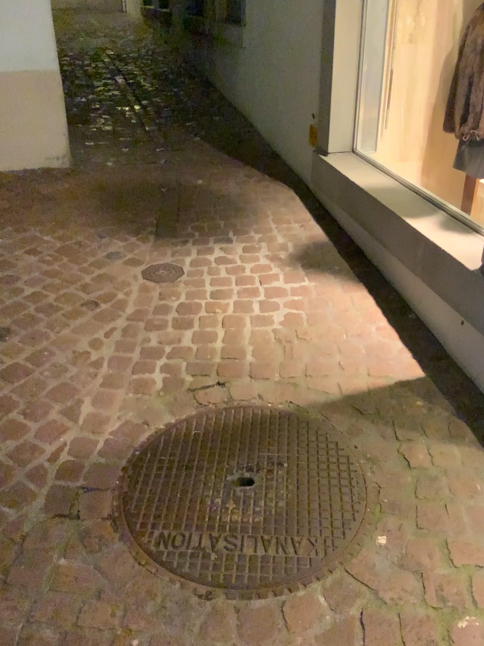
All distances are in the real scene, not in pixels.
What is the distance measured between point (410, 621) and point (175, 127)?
4.21 metres

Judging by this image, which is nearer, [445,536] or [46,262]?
[445,536]

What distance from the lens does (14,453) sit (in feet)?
6.13

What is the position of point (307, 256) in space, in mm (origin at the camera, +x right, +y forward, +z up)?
(315, 2980, 317)

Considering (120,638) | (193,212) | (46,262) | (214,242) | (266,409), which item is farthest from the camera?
(193,212)

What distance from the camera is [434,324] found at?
92.7 inches

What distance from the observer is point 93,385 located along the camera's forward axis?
216 cm

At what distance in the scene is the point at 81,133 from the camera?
464 cm

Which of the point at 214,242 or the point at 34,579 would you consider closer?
the point at 34,579

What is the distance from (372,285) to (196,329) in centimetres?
82

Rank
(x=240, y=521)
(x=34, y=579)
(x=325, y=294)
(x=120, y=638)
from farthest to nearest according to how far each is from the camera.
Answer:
(x=325, y=294)
(x=240, y=521)
(x=34, y=579)
(x=120, y=638)

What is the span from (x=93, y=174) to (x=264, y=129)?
51.8 inches

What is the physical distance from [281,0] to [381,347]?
2.64 metres

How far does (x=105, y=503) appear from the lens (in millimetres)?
1729

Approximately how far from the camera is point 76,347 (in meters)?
2.34

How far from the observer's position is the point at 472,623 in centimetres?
139

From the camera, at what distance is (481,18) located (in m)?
2.99

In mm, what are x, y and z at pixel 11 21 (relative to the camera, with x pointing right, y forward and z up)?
(-1293, 3517, 1689)

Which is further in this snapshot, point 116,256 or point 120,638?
point 116,256

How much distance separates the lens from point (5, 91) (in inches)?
144

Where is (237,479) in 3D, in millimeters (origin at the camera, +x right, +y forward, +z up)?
(-13, 1794, -451)

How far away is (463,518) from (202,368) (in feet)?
3.33

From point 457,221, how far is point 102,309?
4.74 feet
